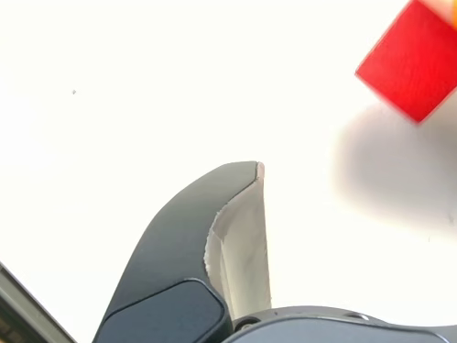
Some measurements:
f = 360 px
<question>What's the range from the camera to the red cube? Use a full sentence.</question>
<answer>The camera's distance to the red cube comes out to 15.2 cm.</answer>
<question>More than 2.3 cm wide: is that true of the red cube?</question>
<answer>Yep</answer>
